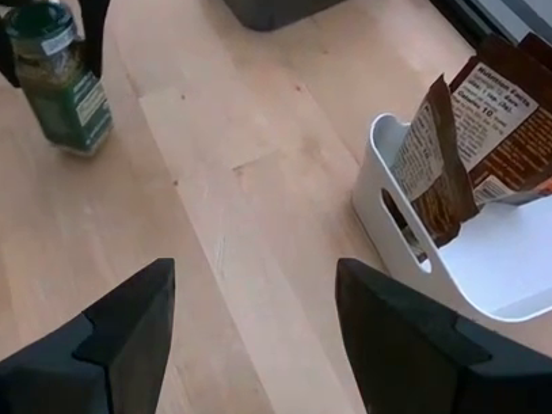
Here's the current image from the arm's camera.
Prompt: How far should the end effector advance along its axis to be level with the white tray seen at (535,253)?
(1) 131 mm
(2) 184 mm
Response: 2

Prompt: Along the direction of approach, how far does the green lid seen at (38,21) lie ahead of the tips?
(1) 95 mm
(2) 201 mm
Response: 2

Prompt: Measure the gap from the fingertips to the green-lidded jar seen at (63,87).
(1) 239 mm
(2) 154 mm
(3) 100 mm
Response: 1

Prompt: Up-down offset from the TCP line to the green lid seen at (38,21), per the wrist camera?
(1) up 62 mm
(2) down 62 mm
Response: 1

Prompt: How far should the hand move laterally to line up with the green lid seen at (38,21)?
(1) left 122 mm
(2) right 122 mm
Response: 1

Prompt: Is the white tray left or right of the robot hand?
(1) left
(2) right
Response: 2

